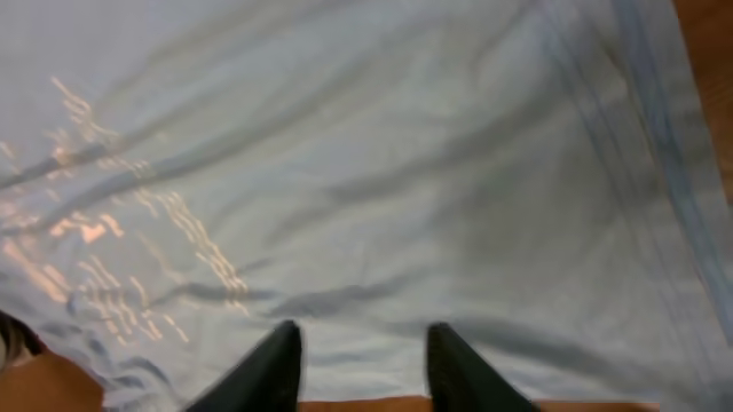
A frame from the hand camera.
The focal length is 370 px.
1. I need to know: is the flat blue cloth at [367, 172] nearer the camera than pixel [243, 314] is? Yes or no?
Yes.
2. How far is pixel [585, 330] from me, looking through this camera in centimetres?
Depth: 18.3cm.
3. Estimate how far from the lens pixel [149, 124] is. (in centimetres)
About 23.7cm from the camera.
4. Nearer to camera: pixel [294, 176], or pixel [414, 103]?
The closer one is pixel [414, 103].
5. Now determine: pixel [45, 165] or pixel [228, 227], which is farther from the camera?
The farther one is pixel [45, 165].
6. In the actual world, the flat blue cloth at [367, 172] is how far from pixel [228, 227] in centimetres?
11.8cm
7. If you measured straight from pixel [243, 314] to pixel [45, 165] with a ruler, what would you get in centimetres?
Around 21.1cm, point to point.
